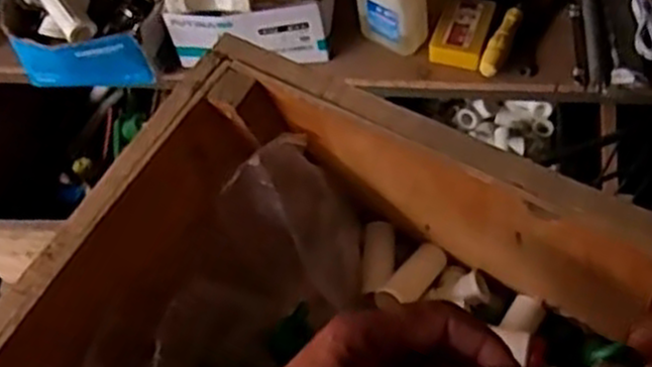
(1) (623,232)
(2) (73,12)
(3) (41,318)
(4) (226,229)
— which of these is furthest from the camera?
(2) (73,12)

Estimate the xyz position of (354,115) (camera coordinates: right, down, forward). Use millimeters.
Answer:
(15, -36, 421)

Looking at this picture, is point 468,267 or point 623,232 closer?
point 623,232

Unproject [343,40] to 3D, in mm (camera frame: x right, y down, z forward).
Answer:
(24, -189, 1047)

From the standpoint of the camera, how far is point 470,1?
1033mm

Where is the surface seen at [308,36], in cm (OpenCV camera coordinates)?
(-2.2, -18.5, 100.0)

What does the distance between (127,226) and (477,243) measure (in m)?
0.20

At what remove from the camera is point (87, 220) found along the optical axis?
0.44 meters

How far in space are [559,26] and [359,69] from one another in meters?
0.27

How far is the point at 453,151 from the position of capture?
0.39 m

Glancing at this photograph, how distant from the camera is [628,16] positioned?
39.79 inches

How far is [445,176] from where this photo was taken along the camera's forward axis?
406 millimetres

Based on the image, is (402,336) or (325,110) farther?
(325,110)

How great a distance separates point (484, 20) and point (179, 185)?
26.02 inches

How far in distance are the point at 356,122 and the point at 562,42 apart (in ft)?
2.21

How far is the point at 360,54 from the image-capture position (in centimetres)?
104.7

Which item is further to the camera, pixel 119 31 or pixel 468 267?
pixel 119 31

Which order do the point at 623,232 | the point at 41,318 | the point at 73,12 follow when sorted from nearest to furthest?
the point at 623,232 → the point at 41,318 → the point at 73,12

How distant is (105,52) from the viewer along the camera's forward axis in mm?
993

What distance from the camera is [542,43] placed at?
101.6 centimetres

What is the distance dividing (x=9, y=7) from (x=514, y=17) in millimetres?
651

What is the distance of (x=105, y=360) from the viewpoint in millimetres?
444

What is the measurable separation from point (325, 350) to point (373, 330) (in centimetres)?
2.2
